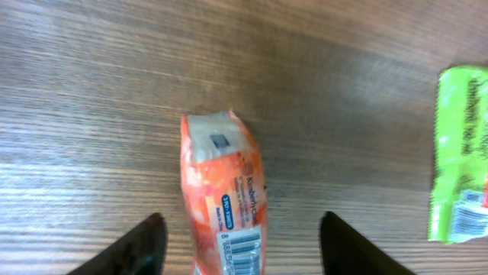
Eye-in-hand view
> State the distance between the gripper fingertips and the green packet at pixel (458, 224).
approx 7.4 in
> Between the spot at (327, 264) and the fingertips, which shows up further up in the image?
The fingertips.
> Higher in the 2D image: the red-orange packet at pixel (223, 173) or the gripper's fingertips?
The red-orange packet at pixel (223, 173).
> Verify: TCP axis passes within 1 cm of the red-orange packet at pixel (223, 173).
No.
